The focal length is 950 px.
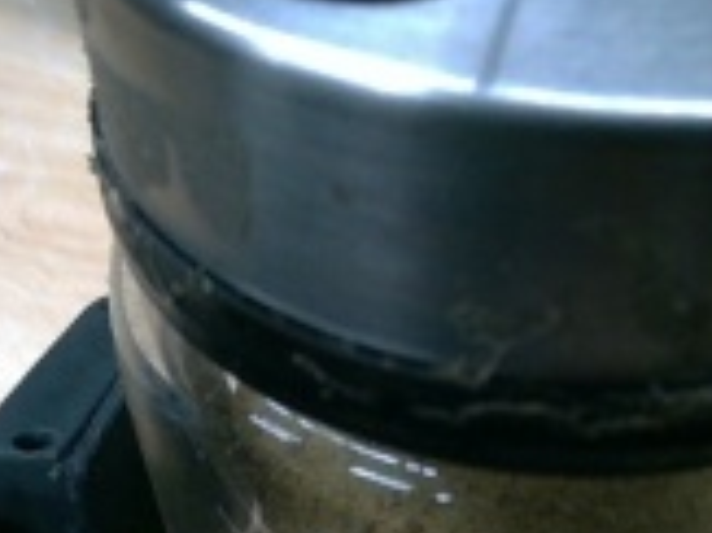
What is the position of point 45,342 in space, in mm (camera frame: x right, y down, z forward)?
(-83, 21, 259)

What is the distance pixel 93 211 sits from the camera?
30.2 centimetres

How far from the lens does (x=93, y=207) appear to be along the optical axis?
303 mm

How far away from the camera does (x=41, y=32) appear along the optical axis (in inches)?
15.41

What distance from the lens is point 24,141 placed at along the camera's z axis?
33.3 centimetres

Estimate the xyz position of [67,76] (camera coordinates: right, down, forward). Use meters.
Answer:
(-0.108, -0.072, 0.365)

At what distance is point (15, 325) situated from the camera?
0.872 feet

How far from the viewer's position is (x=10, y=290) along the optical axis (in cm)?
27.6

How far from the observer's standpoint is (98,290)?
0.274m

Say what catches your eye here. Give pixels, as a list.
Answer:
- spice jar (570, 299)

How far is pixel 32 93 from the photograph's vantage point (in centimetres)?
35.6
